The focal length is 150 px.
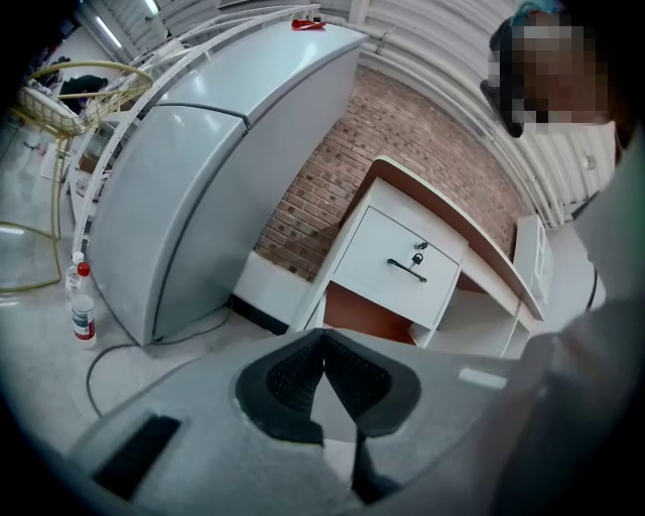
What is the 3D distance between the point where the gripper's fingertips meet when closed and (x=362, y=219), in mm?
268

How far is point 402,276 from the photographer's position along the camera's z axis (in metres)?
0.327

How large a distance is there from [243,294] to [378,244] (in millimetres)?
780

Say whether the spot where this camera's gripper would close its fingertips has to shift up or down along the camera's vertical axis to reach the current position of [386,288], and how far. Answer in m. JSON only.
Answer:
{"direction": "down", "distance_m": 0.025}

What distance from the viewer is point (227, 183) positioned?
0.355 meters

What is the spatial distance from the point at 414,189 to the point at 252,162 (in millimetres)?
457

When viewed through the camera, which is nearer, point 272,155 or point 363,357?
point 363,357

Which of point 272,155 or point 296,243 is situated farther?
point 296,243

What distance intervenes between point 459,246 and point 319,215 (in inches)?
27.44

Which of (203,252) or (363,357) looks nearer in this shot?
(363,357)

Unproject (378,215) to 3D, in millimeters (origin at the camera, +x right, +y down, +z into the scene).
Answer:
(127, -89, 330)

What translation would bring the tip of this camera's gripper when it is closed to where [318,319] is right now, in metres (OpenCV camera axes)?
(-0.016, 0.088, 0.201)

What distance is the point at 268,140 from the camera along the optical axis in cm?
40.2

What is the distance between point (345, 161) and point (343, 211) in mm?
344

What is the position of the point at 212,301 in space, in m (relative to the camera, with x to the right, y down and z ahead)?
(-0.505, 0.219, 0.591)

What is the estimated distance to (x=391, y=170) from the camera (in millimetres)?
293

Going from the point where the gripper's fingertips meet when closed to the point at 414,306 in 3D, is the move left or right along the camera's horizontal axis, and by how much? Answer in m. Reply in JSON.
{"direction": "right", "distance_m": 0.214}

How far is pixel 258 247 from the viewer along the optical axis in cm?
84.9

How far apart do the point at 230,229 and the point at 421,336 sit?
2.248 feet

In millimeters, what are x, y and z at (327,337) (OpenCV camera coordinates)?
(3, 57, 97)

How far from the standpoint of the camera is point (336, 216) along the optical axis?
2.891ft

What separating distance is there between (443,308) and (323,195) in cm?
81.0

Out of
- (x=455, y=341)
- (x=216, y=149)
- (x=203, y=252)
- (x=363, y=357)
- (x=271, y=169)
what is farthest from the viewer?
(x=455, y=341)

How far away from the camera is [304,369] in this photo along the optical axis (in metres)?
0.082

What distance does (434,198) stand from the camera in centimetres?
28.8

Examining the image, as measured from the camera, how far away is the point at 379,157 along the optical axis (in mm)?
281

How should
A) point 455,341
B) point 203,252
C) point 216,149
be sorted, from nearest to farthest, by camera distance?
point 216,149
point 203,252
point 455,341
